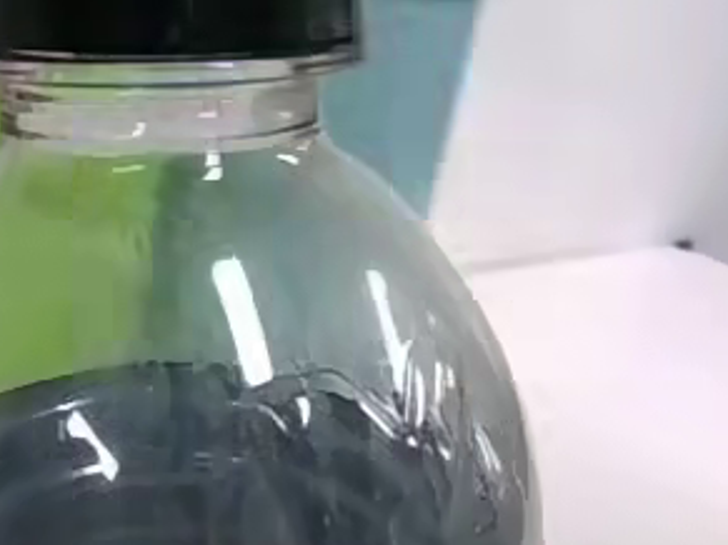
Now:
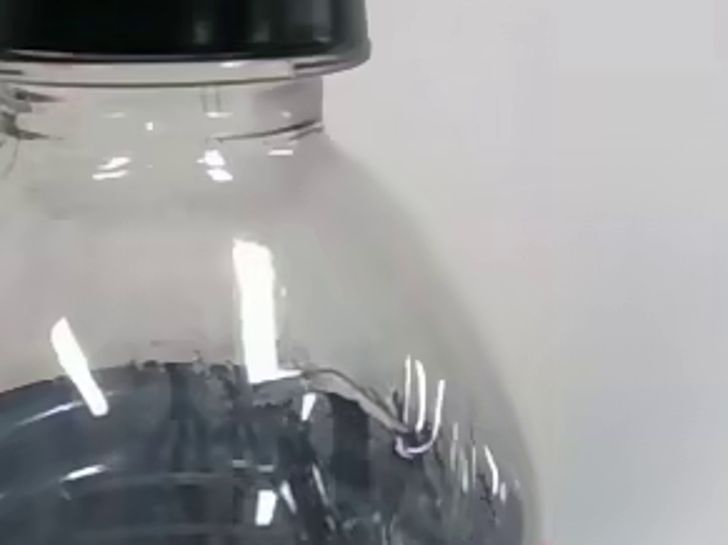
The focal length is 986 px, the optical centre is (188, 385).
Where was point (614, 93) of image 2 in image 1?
out of view
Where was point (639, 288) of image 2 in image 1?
out of view
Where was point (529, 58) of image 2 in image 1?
out of view
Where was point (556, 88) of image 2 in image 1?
out of view
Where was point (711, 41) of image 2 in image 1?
out of view
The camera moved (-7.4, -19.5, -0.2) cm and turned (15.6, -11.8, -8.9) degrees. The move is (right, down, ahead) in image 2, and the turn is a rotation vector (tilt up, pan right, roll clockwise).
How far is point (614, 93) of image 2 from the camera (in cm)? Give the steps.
Same point in image 1: out of view, so can't triangulate
Depth ≈ 43.9 cm
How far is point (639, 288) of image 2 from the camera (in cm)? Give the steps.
Same point in image 1: out of view, so can't triangulate
Depth ≈ 47.5 cm
